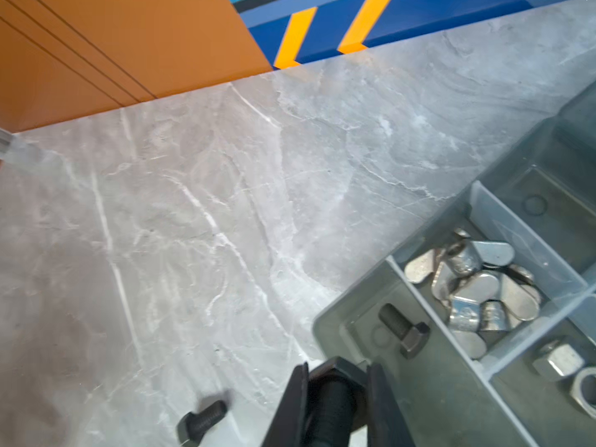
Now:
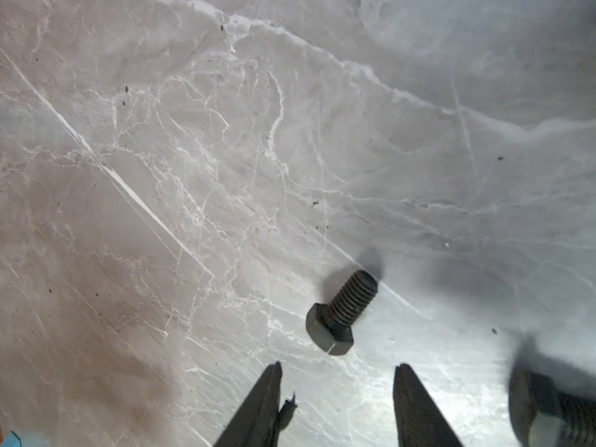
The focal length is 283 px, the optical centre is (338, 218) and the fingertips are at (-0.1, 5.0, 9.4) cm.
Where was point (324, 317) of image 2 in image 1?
[189, 423]
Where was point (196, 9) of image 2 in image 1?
[207, 218]
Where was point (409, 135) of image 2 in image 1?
[269, 337]
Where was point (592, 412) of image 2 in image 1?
out of view
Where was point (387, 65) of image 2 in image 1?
[272, 298]
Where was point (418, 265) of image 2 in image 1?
[249, 409]
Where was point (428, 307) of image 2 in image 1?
[245, 437]
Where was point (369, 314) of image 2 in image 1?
[217, 430]
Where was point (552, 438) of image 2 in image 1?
out of view
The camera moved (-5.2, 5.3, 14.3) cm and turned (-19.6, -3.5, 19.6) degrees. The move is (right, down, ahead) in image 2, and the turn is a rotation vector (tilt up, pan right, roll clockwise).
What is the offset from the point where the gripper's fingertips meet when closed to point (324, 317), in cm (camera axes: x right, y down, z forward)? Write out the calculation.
Same point in image 1: (189, 423)
Lens distortion: small, but non-square pixels can throw off triangulation
Depth ~ 12.7 cm
Right of the camera ~ -0.6 cm
Down from the camera ~ 4.2 cm
From the fingertips = (right, down, depth) - fingertips = (-0.6, 4.2, 12.7) - (-0.1, 5.0, 9.4) = (-0.5, -0.8, 3.3) cm
If I closed now, would that point be between the fingertips? no
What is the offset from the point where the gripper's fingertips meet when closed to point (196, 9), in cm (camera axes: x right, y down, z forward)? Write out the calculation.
Same point in image 1: (207, 218)
Lens distortion: small, but non-square pixels can throw off triangulation
Depth ~ 16.1 cm
Right of the camera ~ -8.1 cm
Down from the camera ~ -11.2 cm
From the fingertips = (right, down, depth) - fingertips = (-8.1, -11.2, 16.1) - (-0.1, 5.0, 9.4) = (-8.0, -16.2, 6.7) cm
If I closed now, would that point be between the fingertips? no
